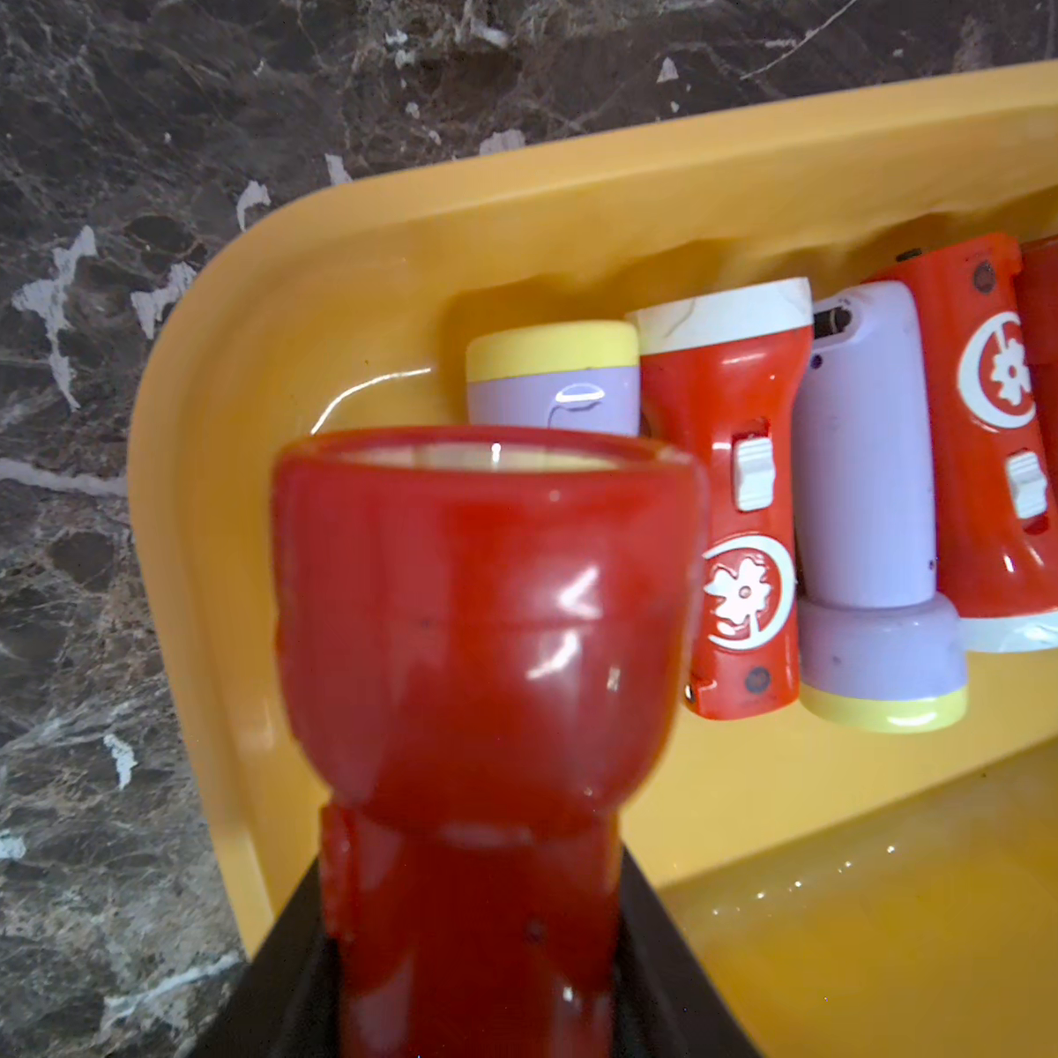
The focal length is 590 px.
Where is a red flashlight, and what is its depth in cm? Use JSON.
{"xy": [489, 556], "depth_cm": 5.3}
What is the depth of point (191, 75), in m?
0.15
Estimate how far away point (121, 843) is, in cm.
18.1
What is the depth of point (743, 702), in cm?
17.5
